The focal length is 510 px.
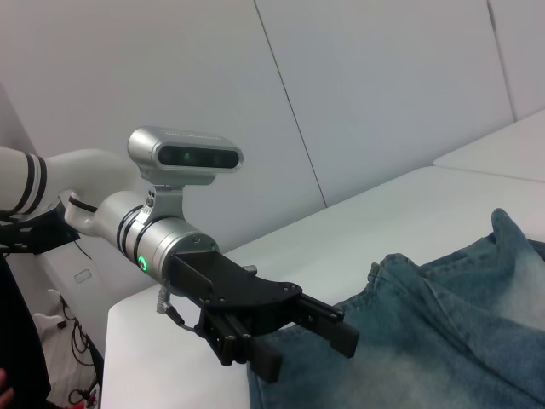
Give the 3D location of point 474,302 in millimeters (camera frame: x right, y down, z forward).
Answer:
(175, 86, 462)

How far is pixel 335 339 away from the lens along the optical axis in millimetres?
355

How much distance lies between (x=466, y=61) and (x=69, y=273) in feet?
3.980

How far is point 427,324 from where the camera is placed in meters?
0.427

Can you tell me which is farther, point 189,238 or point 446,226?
point 446,226

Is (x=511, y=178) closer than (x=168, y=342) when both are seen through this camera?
No

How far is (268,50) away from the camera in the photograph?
2.732 feet

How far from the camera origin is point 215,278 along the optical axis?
0.379 m

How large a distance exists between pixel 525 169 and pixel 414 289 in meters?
0.363

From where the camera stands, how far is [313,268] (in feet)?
2.188

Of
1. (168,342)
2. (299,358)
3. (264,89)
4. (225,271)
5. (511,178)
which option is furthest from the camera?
(264,89)

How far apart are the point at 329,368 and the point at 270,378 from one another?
149mm

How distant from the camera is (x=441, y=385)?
371 mm

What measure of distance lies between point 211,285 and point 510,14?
2.669 ft

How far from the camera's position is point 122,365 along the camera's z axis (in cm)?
60.4

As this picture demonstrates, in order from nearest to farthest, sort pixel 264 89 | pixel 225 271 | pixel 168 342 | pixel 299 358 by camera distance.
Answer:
1. pixel 225 271
2. pixel 299 358
3. pixel 168 342
4. pixel 264 89

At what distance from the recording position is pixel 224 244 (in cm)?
88.7

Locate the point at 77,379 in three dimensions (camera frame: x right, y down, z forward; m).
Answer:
(-0.861, 0.750, 2.248)

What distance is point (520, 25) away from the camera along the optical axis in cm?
92.3

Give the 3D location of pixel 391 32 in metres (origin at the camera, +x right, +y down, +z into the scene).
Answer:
(0.191, -0.291, 0.874)

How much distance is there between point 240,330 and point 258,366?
2.6 cm

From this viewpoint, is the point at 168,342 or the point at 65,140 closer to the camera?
the point at 168,342

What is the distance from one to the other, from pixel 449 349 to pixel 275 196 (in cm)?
53.1
